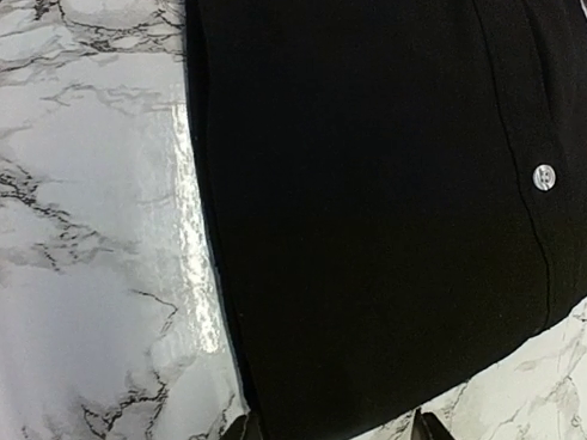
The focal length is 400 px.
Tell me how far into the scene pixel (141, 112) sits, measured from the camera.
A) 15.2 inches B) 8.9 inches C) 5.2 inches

C)

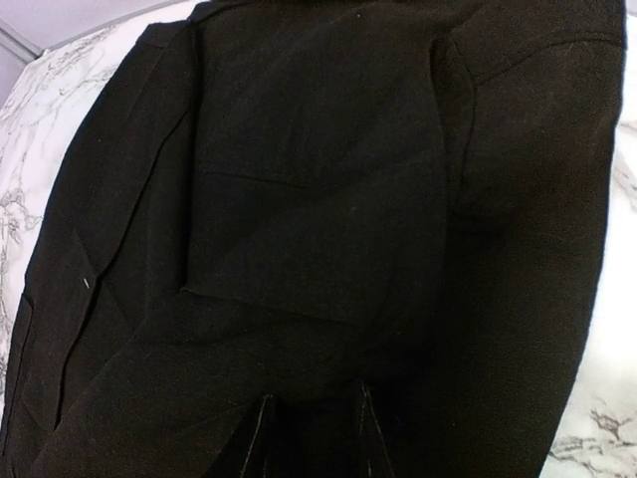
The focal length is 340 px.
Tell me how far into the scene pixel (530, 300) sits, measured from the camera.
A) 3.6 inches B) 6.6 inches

A)

